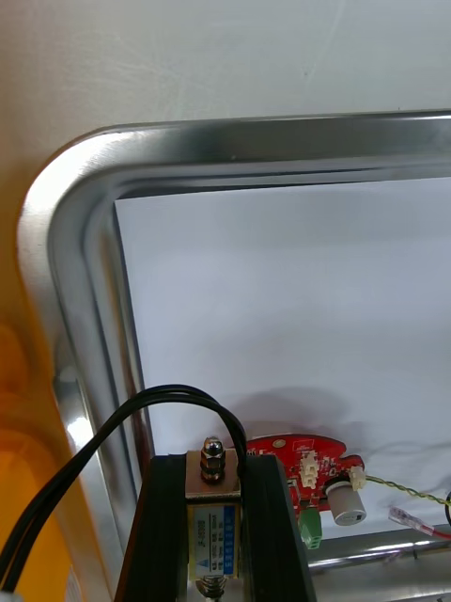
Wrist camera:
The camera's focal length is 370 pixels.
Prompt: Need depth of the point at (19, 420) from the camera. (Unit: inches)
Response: 6.7

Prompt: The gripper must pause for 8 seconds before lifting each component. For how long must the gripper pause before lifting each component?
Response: The gripper must pause for 8 seconds.

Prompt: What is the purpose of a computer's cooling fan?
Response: A cooling fan moves air through the computer to carry heat away from its components.

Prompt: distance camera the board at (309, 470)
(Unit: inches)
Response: 6.9

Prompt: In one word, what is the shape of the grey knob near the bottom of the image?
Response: Cylindrical

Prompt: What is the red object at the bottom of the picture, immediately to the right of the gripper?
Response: It is a circuit board.

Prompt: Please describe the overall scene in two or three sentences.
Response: A shiny metal tray with a rounded corner and a white lining rests on a pale surface, with orange material along the left side. Black gripper parts with a metal device and dark cables extend into view from the bottom. Beside them are a small red electronic part and some thin wires.

